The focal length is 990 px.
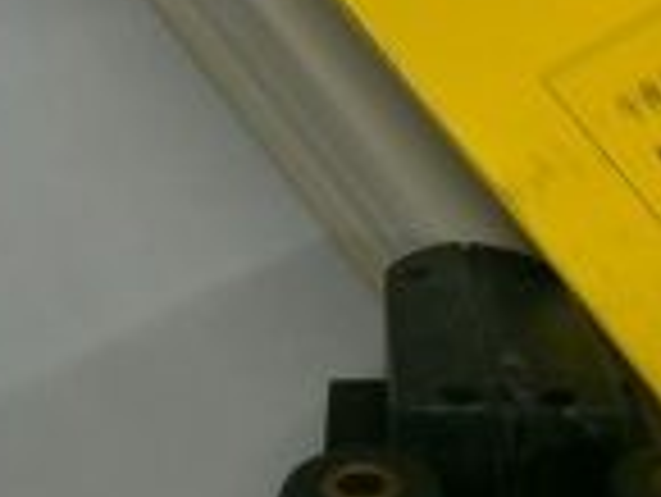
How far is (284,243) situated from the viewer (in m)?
0.120

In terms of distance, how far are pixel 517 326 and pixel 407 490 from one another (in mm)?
21

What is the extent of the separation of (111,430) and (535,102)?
5.8cm

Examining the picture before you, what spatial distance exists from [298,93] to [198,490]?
0.046 meters

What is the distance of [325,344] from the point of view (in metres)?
0.115

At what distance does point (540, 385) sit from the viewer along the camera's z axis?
7.5cm

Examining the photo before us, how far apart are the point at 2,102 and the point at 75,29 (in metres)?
0.014

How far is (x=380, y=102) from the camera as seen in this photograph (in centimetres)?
10.4

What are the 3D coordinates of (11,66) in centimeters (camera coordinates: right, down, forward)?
(-3.9, -2.2, 12.2)

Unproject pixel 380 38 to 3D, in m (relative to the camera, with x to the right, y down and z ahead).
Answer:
(0.005, -0.022, 0.105)

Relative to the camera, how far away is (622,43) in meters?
0.113

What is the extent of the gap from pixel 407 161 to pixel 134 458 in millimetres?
44

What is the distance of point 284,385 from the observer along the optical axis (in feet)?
0.370

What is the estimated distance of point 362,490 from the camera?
68 mm

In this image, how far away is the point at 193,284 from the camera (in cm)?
11.6

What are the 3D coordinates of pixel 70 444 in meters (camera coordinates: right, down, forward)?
(-0.027, 0.021, 0.106)

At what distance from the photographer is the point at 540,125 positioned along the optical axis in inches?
4.12

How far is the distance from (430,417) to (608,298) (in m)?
0.026
